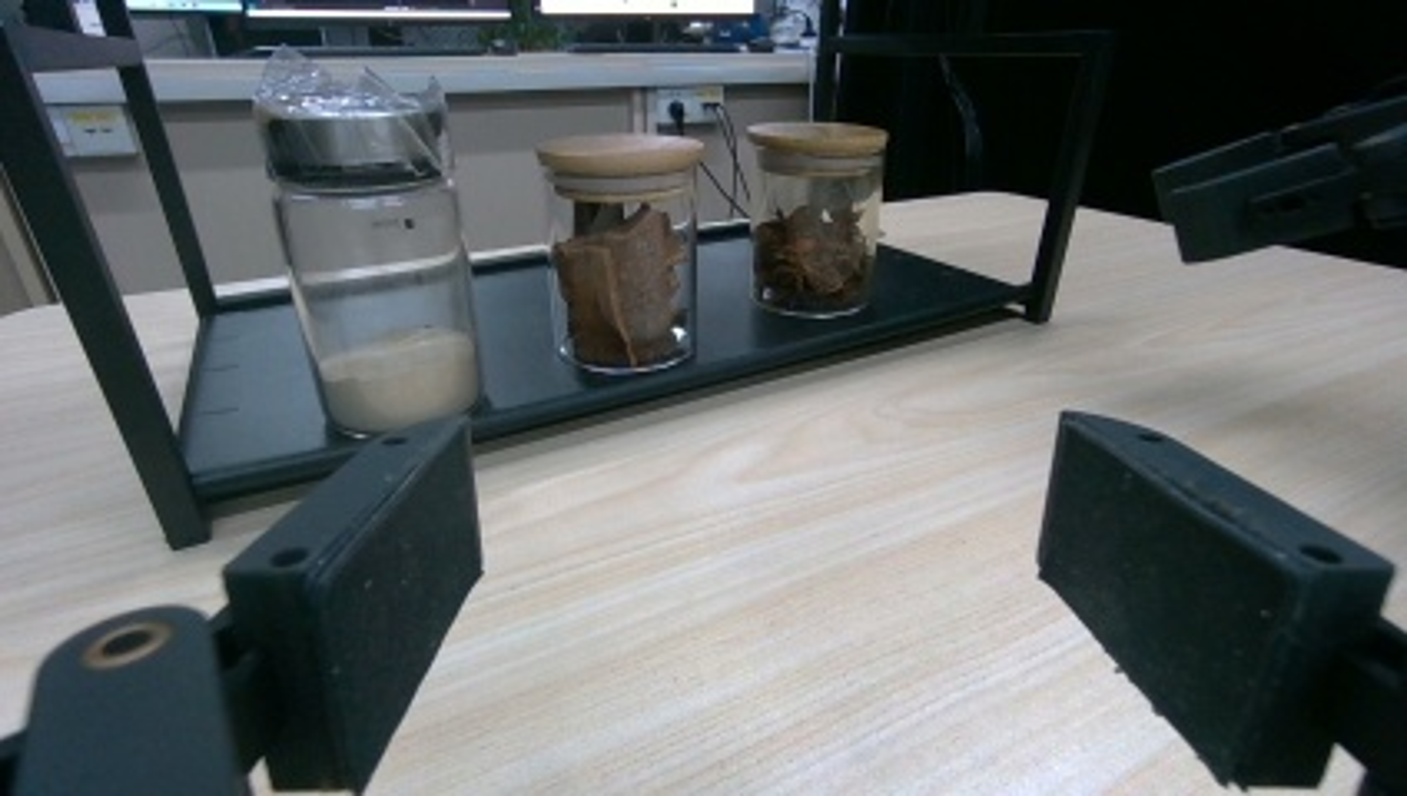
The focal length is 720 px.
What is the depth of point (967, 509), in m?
0.23
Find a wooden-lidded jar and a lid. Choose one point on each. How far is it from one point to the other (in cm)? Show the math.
Wooden-lidded jar: pixel (622, 230), depth ≈ 27.6 cm
Lid: pixel (632, 154), depth ≈ 26.4 cm
Difference in the image plane ≈ 2.6 cm
Depth difference = 27.6 − 26.4 = 1.2 cm
Straight-line distance = √(difference in the image plane² + depth difference²) = √(2.6² + 1.2²) = 2.9 cm
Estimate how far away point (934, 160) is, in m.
1.54
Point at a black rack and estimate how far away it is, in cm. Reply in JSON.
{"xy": [250, 442], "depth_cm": 25.1}
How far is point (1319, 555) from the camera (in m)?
0.06
